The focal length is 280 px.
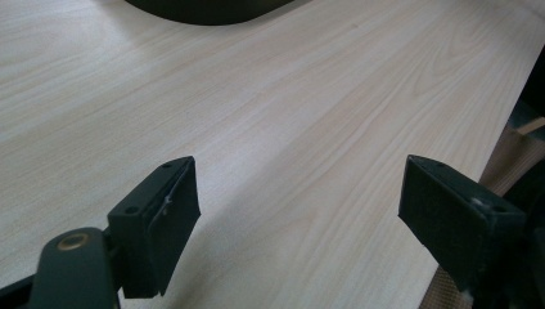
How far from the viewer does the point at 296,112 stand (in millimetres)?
184

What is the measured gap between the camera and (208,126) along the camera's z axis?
163 millimetres

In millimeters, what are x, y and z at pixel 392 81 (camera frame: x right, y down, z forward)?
(97, -59, 224)

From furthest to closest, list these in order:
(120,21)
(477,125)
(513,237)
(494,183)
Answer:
(494,183)
(477,125)
(120,21)
(513,237)

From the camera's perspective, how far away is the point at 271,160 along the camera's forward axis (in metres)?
0.16

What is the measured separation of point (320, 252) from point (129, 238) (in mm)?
104

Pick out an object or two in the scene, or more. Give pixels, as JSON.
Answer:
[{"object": "black tray", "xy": [205, 7]}]

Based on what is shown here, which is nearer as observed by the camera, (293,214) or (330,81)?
(293,214)

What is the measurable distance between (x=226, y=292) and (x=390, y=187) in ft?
0.38

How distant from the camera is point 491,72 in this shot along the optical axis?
26.9 centimetres

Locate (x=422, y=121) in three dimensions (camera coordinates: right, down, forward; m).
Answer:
(0.113, -0.025, 0.211)

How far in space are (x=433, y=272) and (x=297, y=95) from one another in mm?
134

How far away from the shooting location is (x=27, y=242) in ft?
0.38

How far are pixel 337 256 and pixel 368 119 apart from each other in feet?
0.33

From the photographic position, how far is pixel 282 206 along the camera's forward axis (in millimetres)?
151

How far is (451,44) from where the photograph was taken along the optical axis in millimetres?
276

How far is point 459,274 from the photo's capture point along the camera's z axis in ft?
0.23

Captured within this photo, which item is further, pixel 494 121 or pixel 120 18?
pixel 494 121
